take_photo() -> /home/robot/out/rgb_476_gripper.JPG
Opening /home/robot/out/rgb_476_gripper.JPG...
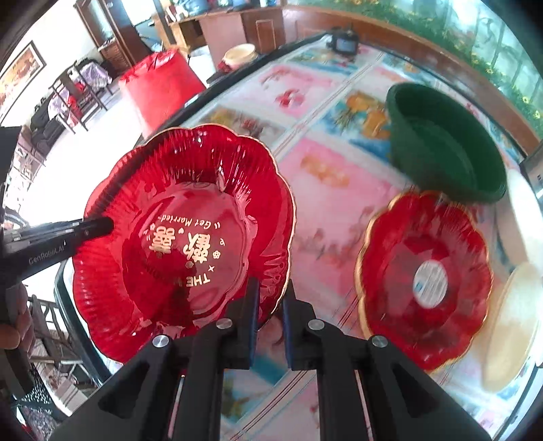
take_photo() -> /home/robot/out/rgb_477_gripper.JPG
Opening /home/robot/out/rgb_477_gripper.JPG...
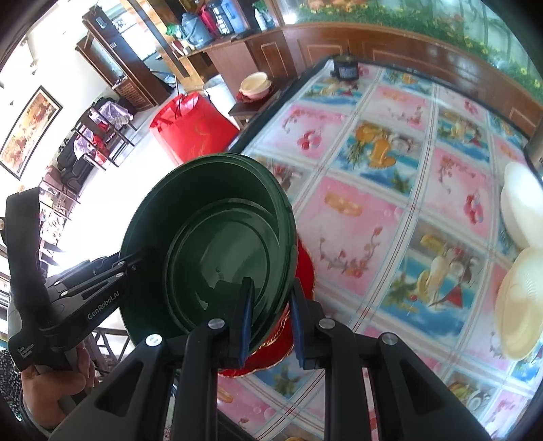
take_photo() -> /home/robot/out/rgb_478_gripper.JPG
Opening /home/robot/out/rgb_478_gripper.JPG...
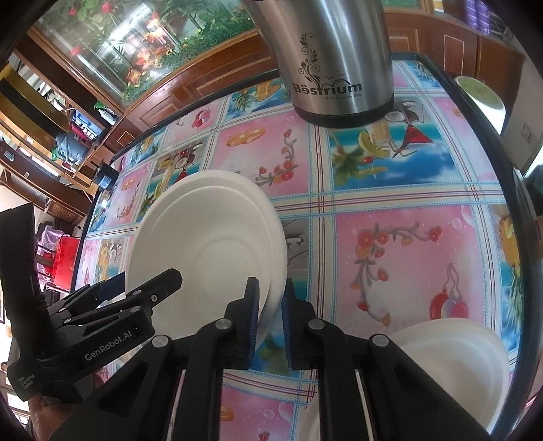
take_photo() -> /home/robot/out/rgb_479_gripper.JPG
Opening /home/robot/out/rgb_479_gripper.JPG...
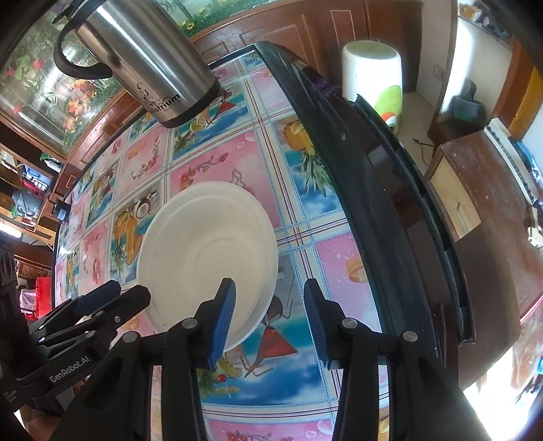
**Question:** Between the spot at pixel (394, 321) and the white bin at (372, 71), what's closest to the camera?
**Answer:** I'd say the spot at pixel (394, 321).

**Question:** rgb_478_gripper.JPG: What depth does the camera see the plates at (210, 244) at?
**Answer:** 18.6 centimeters.

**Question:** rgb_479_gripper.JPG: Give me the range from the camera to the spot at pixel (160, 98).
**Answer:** 22.7 centimeters from the camera.

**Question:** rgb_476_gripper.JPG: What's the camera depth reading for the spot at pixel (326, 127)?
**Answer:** Roughly 22.2 centimeters.

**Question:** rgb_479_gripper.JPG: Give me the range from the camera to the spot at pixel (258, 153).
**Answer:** Maybe 21.0 centimeters.

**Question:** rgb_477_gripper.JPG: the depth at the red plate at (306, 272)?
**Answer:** It's about 19.9 centimeters away.

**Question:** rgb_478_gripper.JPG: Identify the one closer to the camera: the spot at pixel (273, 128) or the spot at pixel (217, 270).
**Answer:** Pretty sure it's the spot at pixel (217, 270).

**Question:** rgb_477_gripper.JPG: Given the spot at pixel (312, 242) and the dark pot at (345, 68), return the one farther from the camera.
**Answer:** Farther: the dark pot at (345, 68)

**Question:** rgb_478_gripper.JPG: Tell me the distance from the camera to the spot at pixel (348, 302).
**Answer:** It's roughly 13.2 centimeters from the lens.

